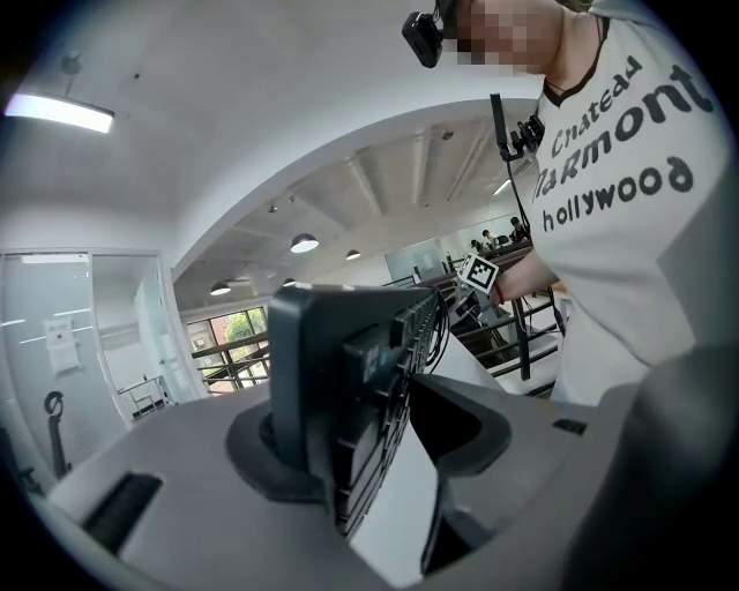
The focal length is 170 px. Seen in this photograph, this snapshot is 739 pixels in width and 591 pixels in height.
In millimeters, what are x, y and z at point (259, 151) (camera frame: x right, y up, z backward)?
(-1011, 1334, -1205)

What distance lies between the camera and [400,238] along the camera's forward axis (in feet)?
23.441

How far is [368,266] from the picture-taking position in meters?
7.362

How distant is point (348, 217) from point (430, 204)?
3.676 metres

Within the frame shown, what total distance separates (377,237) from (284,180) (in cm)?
611.8

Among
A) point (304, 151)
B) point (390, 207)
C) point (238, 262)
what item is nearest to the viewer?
point (304, 151)

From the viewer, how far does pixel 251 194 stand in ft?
4.158

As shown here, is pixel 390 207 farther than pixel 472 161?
Yes

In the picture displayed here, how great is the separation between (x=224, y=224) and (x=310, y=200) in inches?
130.19

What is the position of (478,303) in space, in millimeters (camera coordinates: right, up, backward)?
(254, -20, -362)

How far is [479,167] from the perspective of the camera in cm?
463.5

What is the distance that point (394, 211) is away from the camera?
6837 millimetres

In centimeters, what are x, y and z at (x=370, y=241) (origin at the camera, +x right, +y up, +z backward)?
(9.7, 221.8, -717.7)

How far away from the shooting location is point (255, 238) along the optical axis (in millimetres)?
4440

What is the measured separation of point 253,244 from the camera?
465.1cm

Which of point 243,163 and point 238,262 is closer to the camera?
point 243,163

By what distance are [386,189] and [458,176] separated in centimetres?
284.3

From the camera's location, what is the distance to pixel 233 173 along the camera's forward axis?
51.01 inches

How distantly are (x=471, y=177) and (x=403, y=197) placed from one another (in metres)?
2.748

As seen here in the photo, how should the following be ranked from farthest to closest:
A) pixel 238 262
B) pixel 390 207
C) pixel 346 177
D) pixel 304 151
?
pixel 390 207, pixel 238 262, pixel 346 177, pixel 304 151

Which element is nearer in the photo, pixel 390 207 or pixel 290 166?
pixel 290 166

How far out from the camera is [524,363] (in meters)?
1.012

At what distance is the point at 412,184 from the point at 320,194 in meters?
3.130
